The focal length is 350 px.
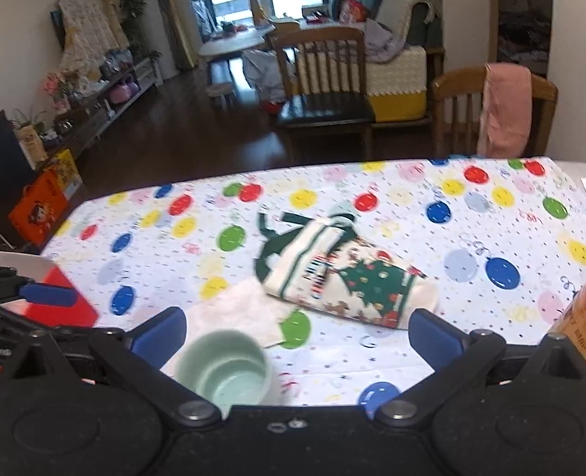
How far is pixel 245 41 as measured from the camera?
285.1cm

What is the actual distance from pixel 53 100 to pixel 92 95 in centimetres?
41.2

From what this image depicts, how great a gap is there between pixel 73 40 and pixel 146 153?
1.563 meters

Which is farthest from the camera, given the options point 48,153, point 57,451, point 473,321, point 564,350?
point 48,153

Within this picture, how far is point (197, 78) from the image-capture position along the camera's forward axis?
3.752m

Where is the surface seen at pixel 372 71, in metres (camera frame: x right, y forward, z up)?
(0.399, 1.561, 0.839)

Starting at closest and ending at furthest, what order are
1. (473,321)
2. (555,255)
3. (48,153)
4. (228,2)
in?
(473,321), (555,255), (48,153), (228,2)

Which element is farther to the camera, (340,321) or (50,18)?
(50,18)

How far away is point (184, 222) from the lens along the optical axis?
523mm

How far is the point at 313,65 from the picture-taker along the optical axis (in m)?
1.569

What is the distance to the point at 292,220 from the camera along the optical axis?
0.479m

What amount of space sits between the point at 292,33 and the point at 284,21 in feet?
9.251

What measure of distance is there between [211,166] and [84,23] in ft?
7.864

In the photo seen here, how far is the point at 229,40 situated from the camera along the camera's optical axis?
308.1 cm

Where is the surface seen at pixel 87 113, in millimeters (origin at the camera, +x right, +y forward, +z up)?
(-1840, 2527, 1095)

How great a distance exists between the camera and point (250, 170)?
6.462 feet

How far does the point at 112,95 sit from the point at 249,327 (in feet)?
11.709

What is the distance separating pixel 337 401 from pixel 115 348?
0.258 m

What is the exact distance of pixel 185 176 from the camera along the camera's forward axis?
2.074 meters

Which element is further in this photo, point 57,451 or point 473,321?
point 473,321

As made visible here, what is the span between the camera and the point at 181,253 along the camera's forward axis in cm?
47.3

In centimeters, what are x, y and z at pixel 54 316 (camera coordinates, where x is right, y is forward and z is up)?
(-28.4, 33.0, -9.5)

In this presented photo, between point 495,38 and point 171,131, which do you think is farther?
point 171,131
